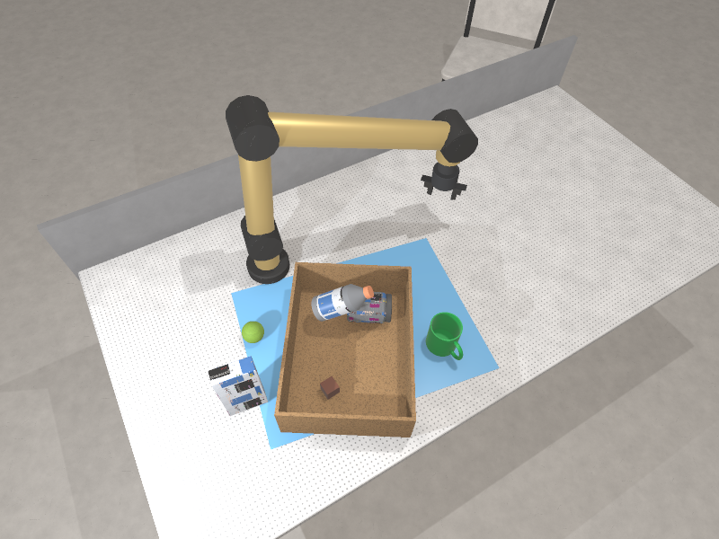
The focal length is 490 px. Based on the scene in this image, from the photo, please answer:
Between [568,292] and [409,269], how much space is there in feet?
1.557

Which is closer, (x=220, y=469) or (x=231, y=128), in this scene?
(x=231, y=128)

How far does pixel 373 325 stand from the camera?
128.9 cm

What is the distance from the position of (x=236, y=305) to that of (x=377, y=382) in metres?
0.435

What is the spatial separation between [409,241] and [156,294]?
73.2cm

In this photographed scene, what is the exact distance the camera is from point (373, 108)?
59.55 inches

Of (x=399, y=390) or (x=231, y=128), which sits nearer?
(x=231, y=128)

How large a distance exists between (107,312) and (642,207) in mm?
1623

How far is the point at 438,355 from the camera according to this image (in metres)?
1.242

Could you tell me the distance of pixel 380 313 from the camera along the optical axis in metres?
1.235

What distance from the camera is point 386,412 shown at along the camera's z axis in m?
1.155

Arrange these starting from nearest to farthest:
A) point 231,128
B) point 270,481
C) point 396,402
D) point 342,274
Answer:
point 231,128 → point 270,481 → point 396,402 → point 342,274

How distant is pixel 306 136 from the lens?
1.025m

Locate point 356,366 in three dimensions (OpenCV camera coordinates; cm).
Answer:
(-0.8, 24.2, 122.2)

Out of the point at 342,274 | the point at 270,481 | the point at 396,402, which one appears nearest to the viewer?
the point at 270,481

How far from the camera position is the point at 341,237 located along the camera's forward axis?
1.462 metres

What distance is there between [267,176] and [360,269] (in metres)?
0.342

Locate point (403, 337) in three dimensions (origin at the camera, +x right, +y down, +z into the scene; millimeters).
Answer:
(116, 177, 1270)

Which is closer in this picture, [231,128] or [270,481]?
[231,128]

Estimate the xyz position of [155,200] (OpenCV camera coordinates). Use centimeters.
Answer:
(-55.7, -18.8, 133.3)

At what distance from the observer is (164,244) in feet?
4.708

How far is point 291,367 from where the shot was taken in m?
1.211

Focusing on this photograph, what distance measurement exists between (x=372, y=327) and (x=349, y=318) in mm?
78
